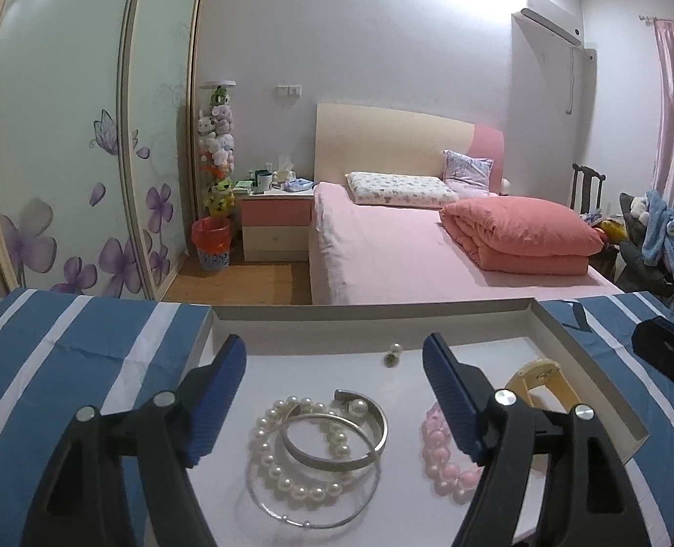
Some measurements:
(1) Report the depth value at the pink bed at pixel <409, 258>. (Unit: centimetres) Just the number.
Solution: 112.8
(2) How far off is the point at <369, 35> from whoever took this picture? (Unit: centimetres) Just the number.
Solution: 158.1
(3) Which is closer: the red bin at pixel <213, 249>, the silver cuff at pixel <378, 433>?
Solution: silver cuff
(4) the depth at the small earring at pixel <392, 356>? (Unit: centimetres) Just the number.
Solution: 23.8
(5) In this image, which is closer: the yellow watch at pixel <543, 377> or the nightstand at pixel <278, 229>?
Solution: yellow watch
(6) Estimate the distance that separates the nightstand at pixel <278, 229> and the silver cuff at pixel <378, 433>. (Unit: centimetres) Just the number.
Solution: 174.9
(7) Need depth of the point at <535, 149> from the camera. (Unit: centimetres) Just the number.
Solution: 207.1
